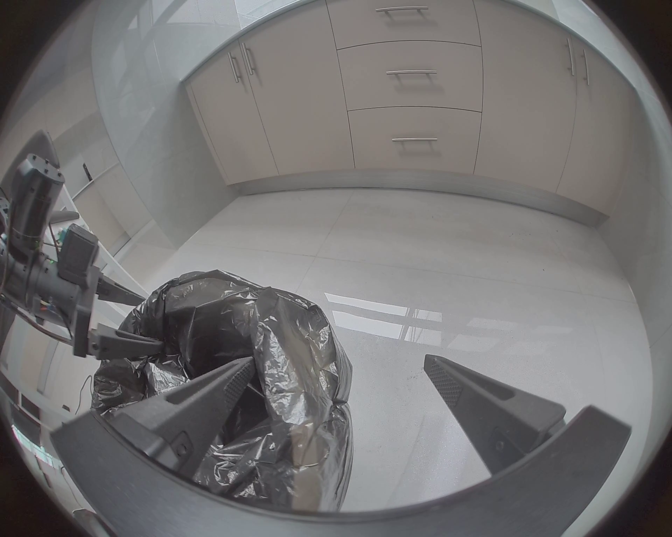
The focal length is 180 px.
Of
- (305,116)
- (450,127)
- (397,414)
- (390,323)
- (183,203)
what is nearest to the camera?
(397,414)

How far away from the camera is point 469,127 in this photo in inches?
15.85

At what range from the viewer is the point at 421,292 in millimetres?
370

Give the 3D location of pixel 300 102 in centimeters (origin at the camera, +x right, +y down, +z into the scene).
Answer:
(-13.0, -61.6, 51.7)

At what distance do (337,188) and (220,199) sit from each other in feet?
2.266

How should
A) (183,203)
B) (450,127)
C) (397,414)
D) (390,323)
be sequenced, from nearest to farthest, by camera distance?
(397,414)
(390,323)
(450,127)
(183,203)

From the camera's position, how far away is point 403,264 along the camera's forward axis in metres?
0.434

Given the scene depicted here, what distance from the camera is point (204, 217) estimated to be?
2.765ft

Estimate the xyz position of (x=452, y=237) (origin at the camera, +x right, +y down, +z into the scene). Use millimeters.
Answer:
(340, -91, 470)

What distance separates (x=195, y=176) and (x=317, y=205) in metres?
0.694

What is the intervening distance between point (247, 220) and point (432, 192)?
2.695 ft

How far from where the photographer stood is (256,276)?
0.497 meters

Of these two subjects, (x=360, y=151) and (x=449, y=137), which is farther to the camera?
(x=360, y=151)

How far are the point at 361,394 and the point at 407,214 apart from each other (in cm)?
54.4

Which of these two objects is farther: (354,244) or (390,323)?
(354,244)

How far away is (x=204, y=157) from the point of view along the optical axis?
749 mm

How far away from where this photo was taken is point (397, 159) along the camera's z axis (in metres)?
0.584

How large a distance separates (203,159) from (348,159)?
2.590 feet

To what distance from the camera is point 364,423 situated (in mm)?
225

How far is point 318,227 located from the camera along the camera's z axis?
0.612 meters

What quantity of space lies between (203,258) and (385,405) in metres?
0.760

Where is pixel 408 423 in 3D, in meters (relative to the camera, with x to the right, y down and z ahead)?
(0.111, 0.236, 0.212)
